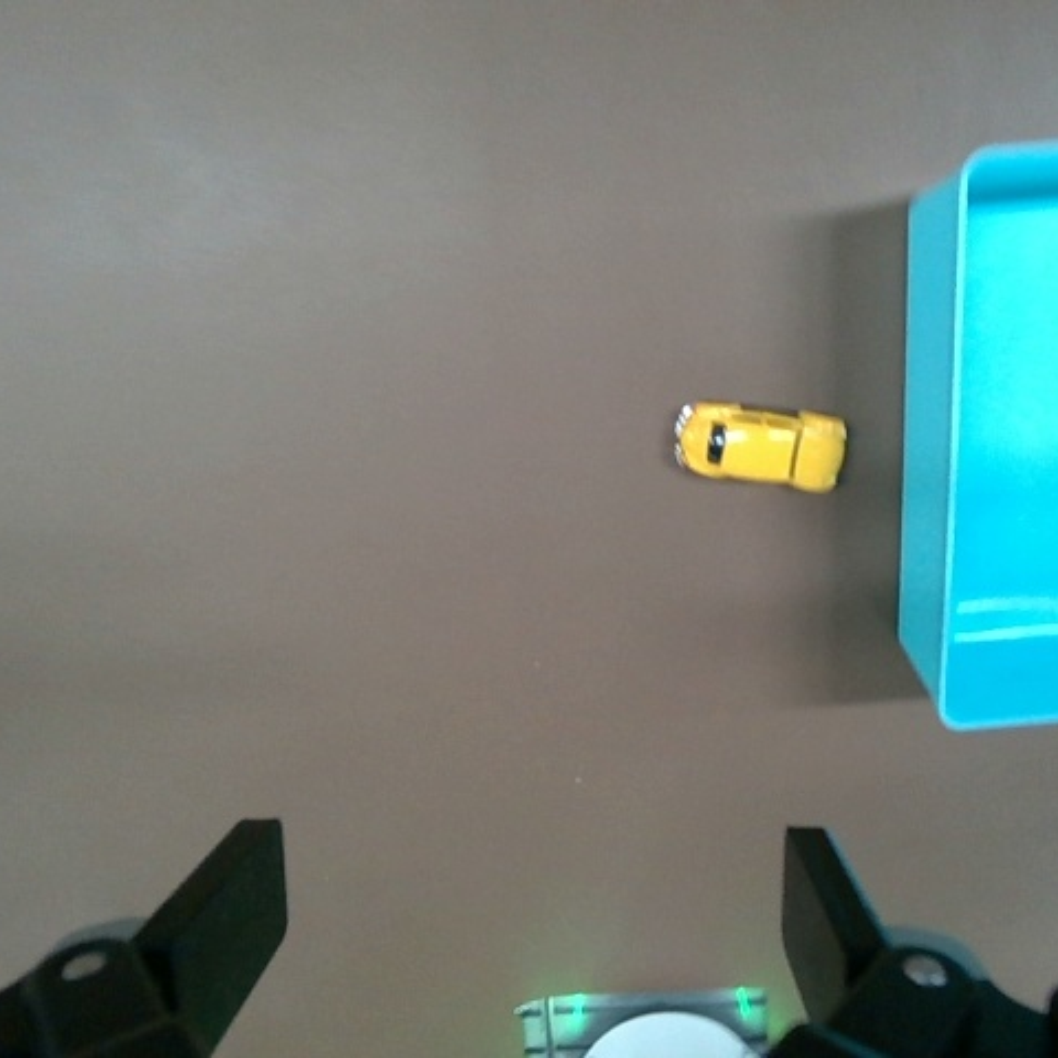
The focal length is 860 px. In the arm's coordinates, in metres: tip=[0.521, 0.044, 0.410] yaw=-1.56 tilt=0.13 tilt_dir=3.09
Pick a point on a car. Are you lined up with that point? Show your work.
Car: pixel (763, 441)
Going straight down, the gripper lands at: (580, 470)
Gap right in the picture ~ 0.115 m
Gap up in the picture ~ 0.022 m
Picture right, in the arm's axes = (cos(yaw), sin(yaw)) = (cos(-1.56), sin(-1.56)) = (0.011, -1.000)
Picture up, in the arm's axes = (-sin(yaw), cos(yaw)) = (1.000, 0.011)
Move = gap right * picture right + gap up * picture up = 0.115 * (0.011, -1.000) + 0.022 * (1.000, 0.011) = (0.023, -0.115) m
Target = tip + move = (0.521, 0.044) + (0.023, -0.115) = (0.544, -0.071) m
Distance to move = sqrt(0.023**2 + (-0.115)**2) = 0.117 m
Lined up (within 0.02 m)? 0.117 >= 0.02, so no
